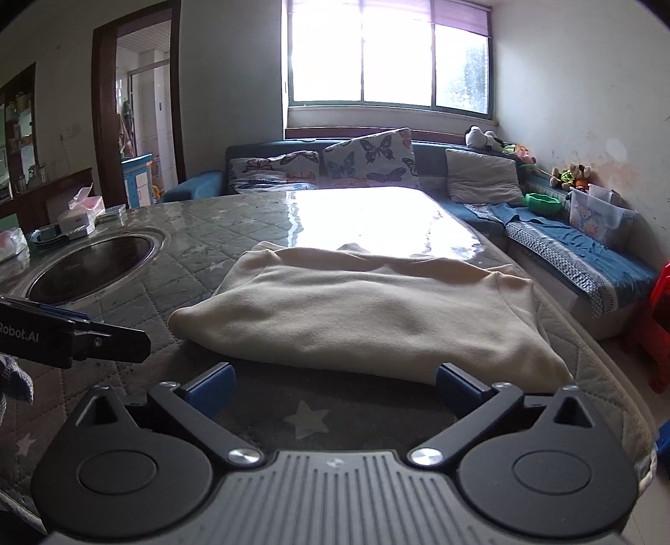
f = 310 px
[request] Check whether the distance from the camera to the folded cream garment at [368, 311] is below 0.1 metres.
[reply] no
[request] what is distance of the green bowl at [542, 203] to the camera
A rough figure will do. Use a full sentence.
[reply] By my estimate, the green bowl at [542, 203] is 1.6 metres from the camera.
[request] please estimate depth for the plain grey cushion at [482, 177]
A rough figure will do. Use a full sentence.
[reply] The plain grey cushion at [482, 177] lies at roughly 2.0 metres from the camera.
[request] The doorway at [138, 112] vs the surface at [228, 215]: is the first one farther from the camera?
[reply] yes
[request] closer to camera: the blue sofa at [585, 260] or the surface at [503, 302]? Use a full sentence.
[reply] When the blue sofa at [585, 260] and the surface at [503, 302] are compared by distance to the camera, the closer is the surface at [503, 302].
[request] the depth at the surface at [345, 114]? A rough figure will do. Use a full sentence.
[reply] In camera coordinates, the surface at [345, 114] has a depth of 2.5 metres.
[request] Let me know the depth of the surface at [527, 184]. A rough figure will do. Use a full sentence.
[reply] The camera sees the surface at [527, 184] at a depth of 2.0 metres.
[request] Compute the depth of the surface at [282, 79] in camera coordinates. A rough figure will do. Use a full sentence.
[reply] The camera sees the surface at [282, 79] at a depth of 1.8 metres.
